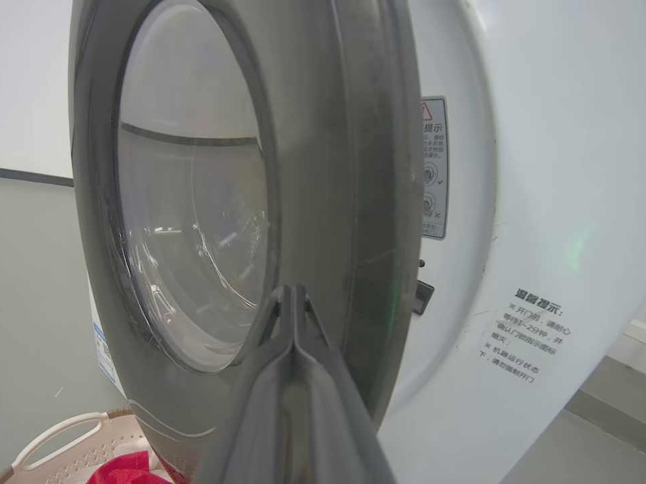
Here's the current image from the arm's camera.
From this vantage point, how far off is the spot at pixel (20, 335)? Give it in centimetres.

Somewhere near 59 centimetres.

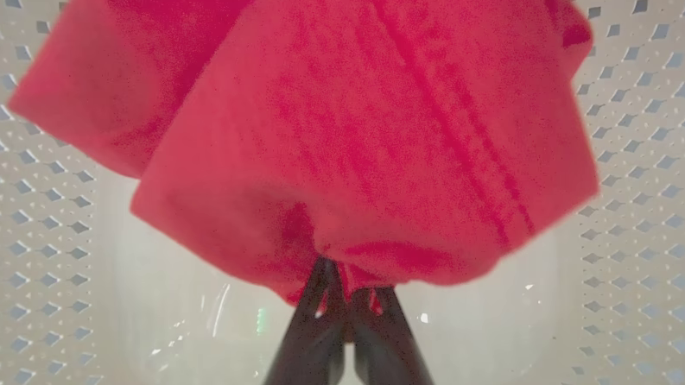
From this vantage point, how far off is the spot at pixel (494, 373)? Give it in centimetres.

Somewhere near 18 centimetres.

